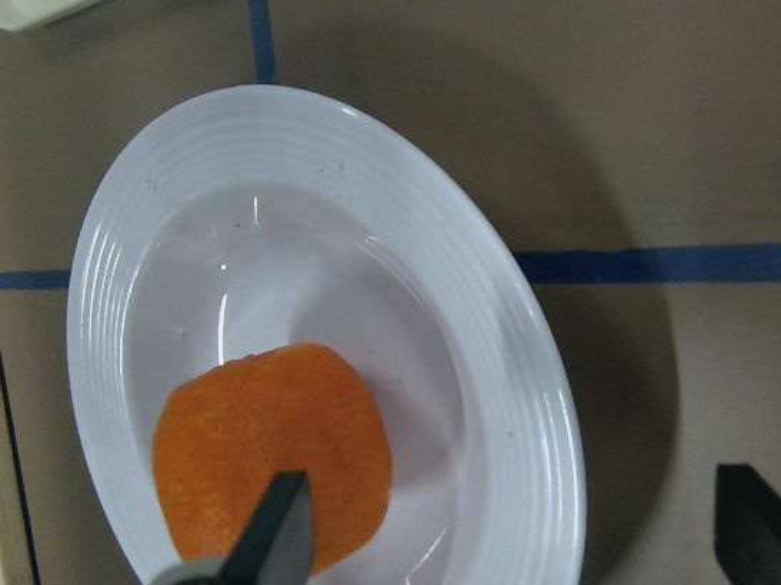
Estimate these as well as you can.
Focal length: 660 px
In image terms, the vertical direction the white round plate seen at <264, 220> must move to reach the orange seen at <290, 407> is down.
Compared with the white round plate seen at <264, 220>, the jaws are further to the right in the image.
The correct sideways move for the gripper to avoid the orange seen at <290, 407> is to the right.
